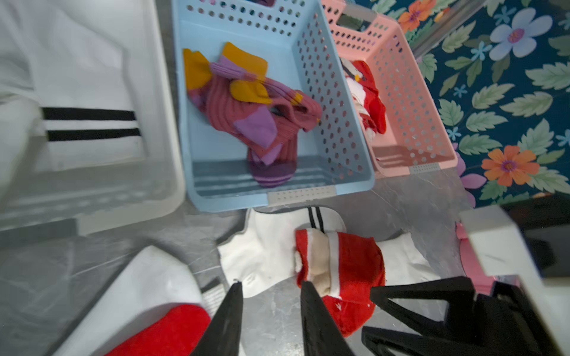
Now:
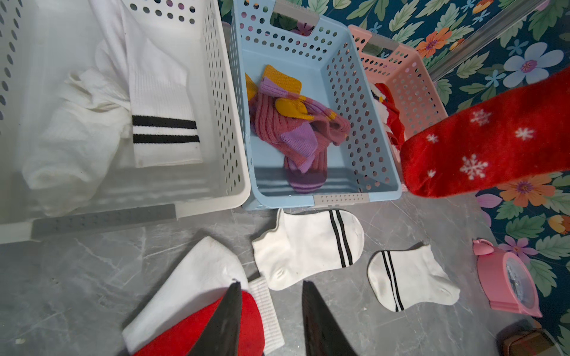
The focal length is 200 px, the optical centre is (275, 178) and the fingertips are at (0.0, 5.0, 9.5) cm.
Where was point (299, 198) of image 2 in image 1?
[250, 197]
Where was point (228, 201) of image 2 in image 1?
[158, 207]
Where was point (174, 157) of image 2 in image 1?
[106, 156]
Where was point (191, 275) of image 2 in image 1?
[131, 292]
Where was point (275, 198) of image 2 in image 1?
[218, 199]
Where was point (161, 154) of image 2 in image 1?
[89, 152]
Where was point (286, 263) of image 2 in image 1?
[257, 268]
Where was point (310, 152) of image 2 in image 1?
[269, 141]
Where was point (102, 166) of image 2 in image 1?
[5, 172]
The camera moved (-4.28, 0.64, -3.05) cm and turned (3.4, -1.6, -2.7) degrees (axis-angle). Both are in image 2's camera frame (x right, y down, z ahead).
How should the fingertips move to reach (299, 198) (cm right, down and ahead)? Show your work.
Match in image 1: (250, 197)
Lens distortion: small
Corrected for the turn = (250, 197) rotated by (-3.4, 1.6, 2.7) degrees = (254, 208)
Shift in x = 254 - 299 = -45 px
Pixels from centre = 254 - 275 = -21 px
Depth = (focal length * move right - pixels from centre * move ahead) / shift = (200 * (-4.28) - (-21) * (-3.05)) / (-45) = (-856 - 64.05) / (-45) = -920.05 / (-45) = 20.4 cm
Right of the camera = (x - centre x) * depth / focal length = (299 - 275) * 20.4 / 200 = 2.4 cm
Down from the camera = (y - centre y) * depth / focal length = (198 - 178) * 20.4 / 200 = 2.0 cm
From the fingertips = (right, down, depth) - fingertips = (2.4, 2.0, 20.4) - (0.0, 5.0, 9.5) = (2.4, -3.0, 10.9) cm
Between the fingers? no
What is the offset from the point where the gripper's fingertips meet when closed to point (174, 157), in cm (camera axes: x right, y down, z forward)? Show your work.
Match in image 1: (106, 156)
Lens distortion: small
Corrected for the turn = (106, 156) rotated by (-3.4, 1.6, 2.7) degrees = (117, 161)
Shift in x = 117 - 174 = -57 px
Pixels from centre = 117 - 275 = -158 px
Depth = (focal length * move right - pixels from centre * move ahead) / shift = (200 * (-4.28) - (-158) * (-3.05)) / (-57) = (-856 - 481.9) / (-57) = -1337.9 / (-57) = 23.5 cm
Right of the camera ~ -11.8 cm
Down from the camera ~ -2.3 cm
From the fingertips = (right, down, depth) - fingertips = (-11.8, -2.3, 23.5) - (0.0, 5.0, 9.5) = (-11.8, -7.3, 14.0) cm
Between the fingers? no
